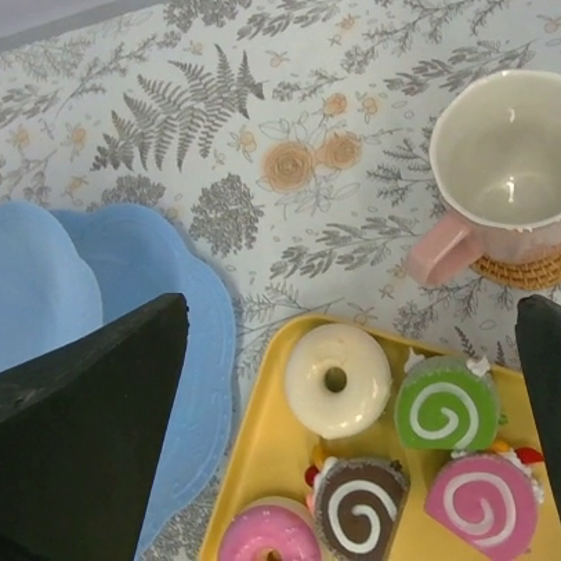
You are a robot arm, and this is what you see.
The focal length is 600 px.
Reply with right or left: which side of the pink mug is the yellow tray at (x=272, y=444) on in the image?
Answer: left
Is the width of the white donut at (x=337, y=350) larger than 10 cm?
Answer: No.
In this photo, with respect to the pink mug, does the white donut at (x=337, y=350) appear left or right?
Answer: left
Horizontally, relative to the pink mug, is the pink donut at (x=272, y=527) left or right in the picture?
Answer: left
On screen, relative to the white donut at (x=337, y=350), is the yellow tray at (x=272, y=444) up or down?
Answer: down
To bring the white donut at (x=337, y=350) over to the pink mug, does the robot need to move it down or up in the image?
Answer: up
